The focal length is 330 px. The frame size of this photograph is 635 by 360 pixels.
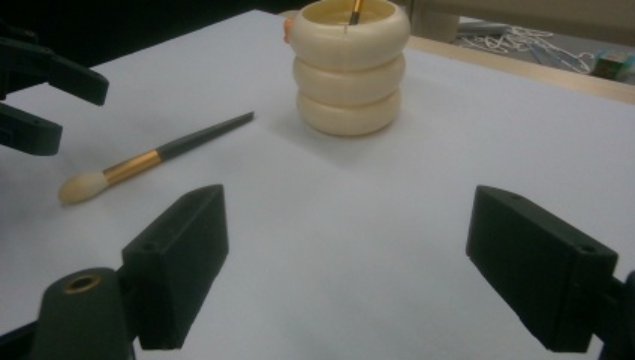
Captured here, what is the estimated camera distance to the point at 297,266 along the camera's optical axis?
211mm

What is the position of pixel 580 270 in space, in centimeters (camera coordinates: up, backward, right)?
(-1.8, -6.5, 5.3)

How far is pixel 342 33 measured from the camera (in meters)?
0.242

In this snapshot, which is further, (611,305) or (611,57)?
(611,57)

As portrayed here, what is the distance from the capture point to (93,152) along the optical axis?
31.2 centimetres

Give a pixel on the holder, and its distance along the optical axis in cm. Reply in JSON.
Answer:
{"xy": [351, 68], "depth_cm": 25.6}

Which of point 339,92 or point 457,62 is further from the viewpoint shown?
point 457,62

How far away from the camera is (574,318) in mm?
68

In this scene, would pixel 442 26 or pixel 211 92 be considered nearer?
pixel 211 92

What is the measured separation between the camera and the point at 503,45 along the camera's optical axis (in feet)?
6.496

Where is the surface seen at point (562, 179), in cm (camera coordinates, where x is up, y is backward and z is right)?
(0.1, -25.2, 19.1)

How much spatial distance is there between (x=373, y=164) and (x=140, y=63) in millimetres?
381

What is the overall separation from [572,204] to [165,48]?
0.538 m

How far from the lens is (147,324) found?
6.7 cm

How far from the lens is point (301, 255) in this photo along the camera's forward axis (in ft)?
0.709

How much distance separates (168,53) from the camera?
1.579 ft

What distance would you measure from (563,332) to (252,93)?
362 mm

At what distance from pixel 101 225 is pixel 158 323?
0.220 meters
